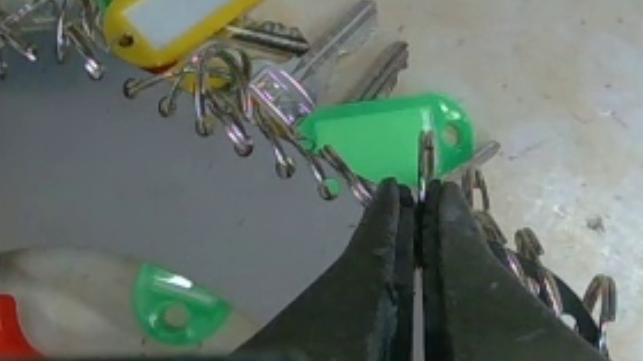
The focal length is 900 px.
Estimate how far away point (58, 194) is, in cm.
21.0
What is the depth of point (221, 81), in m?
0.22
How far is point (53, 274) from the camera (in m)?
0.20
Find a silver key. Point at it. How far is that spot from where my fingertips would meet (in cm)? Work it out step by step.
Where the fingertips would meet: pixel (423, 207), depth ≈ 14.9 cm
Silver key: pixel (377, 79), depth ≈ 22.9 cm
Forward = object depth − fingertip depth = 22.9 − 14.9 = 8.0 cm
Right of the fingertips ≈ -1.1 cm
Down from the fingertips ≈ -2.2 cm
Distance = √(forward² + right² + down²) = √(8.0² + (-1.1)² + (-2.2)²) = 8.4 cm
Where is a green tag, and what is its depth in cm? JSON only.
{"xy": [373, 134], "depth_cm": 21.7}
